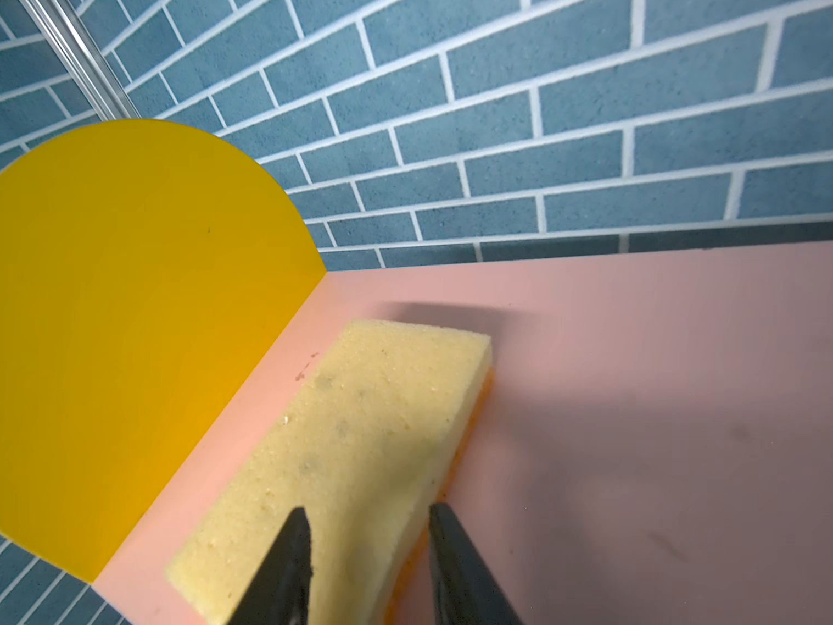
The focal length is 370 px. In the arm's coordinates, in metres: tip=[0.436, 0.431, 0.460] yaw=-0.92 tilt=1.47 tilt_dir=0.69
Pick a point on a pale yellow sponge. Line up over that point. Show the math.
Pale yellow sponge: at (370, 422)
Where the gripper would land: (375, 547)
Offset right in the picture ≈ 0.001 m
Offset up in the picture ≈ 0.037 m
Picture right, in the arm's axes = (cos(yaw), sin(yaw)) = (cos(-0.92), sin(-0.92)) = (0.606, -0.796)
Picture up, in the arm's axes = (-sin(yaw), cos(yaw)) = (0.796, 0.606)
Move = offset right · picture right + offset up · picture up = 0.001 · (0.606, -0.796) + 0.037 · (0.796, 0.606) = (0.030, 0.022) m
Target = tip + move = (0.436, 0.431) + (0.030, 0.022) = (0.466, 0.453) m
Distance to move = √(0.030² + 0.022²) = 0.037 m
Already lined up (within 0.02 m)? 0.037 ≥ 0.02, so no
